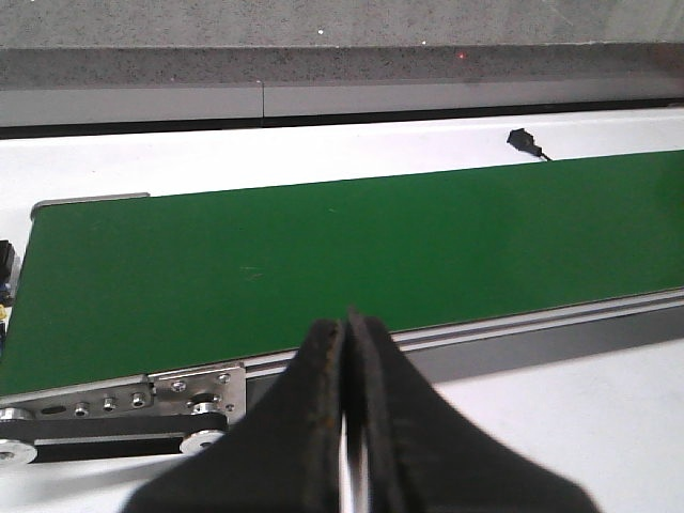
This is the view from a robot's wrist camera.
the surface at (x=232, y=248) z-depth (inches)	14.2
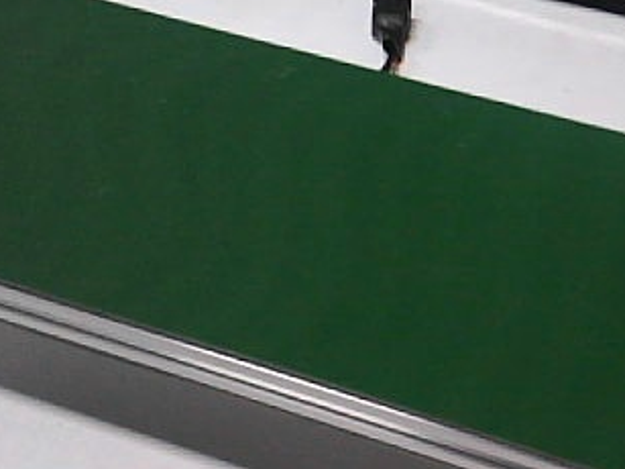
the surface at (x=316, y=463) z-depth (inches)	13.6
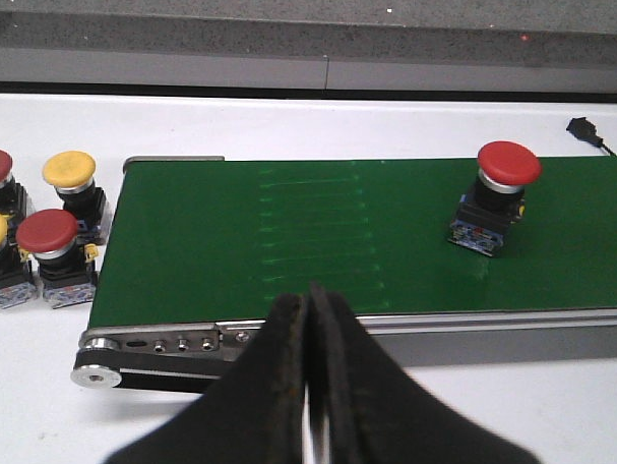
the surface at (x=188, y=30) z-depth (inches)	19.9
